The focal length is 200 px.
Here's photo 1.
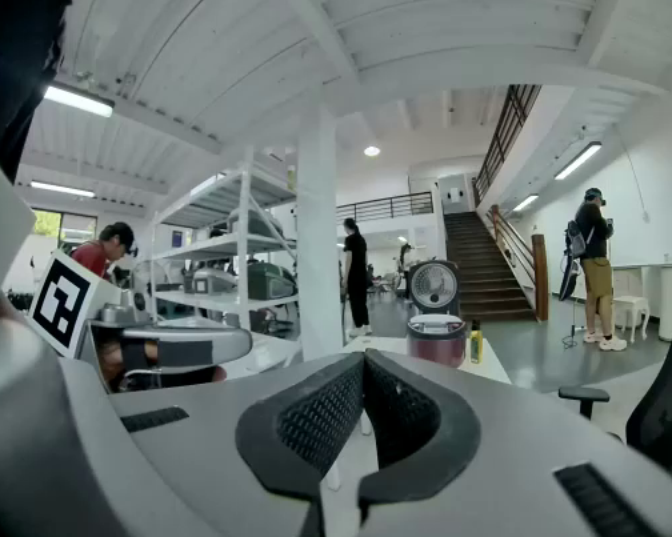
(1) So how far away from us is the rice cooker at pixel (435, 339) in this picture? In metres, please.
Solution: In camera coordinates, the rice cooker at pixel (435, 339) has a depth of 0.65 meters.
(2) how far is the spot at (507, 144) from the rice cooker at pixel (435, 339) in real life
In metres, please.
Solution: The direct distance between the rice cooker at pixel (435, 339) and the spot at (507, 144) works out to 4.27 meters.
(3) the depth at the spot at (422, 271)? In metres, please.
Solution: The camera depth at the spot at (422, 271) is 0.98 meters.
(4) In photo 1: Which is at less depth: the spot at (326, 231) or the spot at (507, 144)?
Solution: Of the spot at (507, 144) and the spot at (326, 231), the one nearer the lens is the spot at (326, 231).
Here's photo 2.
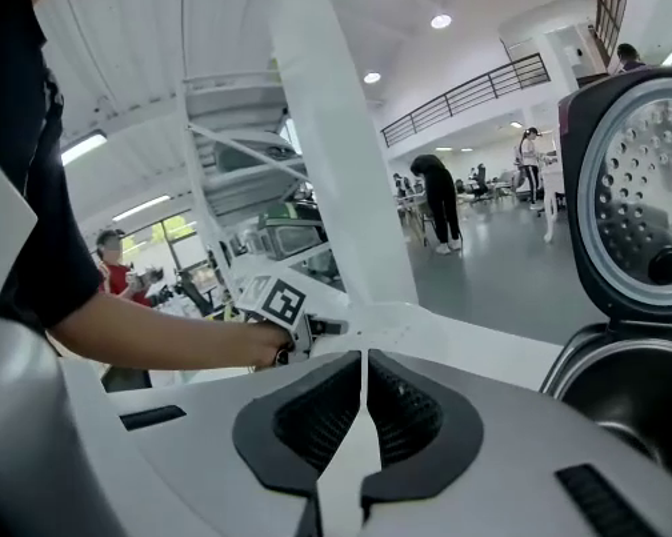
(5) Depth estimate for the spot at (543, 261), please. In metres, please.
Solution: The estimated depth of the spot at (543, 261) from the camera is 1.30 meters.
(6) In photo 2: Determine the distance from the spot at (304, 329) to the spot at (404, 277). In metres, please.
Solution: The distance separating the spot at (304, 329) and the spot at (404, 277) is roughly 0.67 meters.
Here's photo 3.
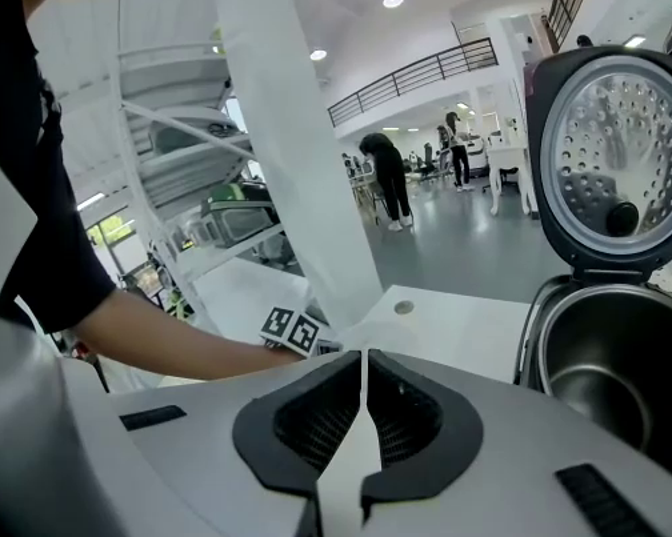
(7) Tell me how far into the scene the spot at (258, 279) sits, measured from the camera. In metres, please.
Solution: From where the picture was taken, the spot at (258, 279) is about 1.58 meters away.
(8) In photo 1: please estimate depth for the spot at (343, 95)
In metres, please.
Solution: The photo places the spot at (343, 95) at a depth of 1.41 meters.
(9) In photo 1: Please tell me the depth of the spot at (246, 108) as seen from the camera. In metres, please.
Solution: The distance between the lens and the spot at (246, 108) is 1.70 meters.
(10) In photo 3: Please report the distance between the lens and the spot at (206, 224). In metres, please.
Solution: The spot at (206, 224) sits 0.87 meters from the camera.
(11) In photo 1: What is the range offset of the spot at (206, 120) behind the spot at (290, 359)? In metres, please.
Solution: The depth of the spot at (206, 120) minus the depth of the spot at (290, 359) comes out to 0.33 meters.
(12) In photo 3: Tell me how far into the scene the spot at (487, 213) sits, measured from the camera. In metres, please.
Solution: The estimated depth of the spot at (487, 213) from the camera is 2.00 meters.
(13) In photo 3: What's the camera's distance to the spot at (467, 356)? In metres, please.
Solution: The range from the camera to the spot at (467, 356) is 0.34 meters.
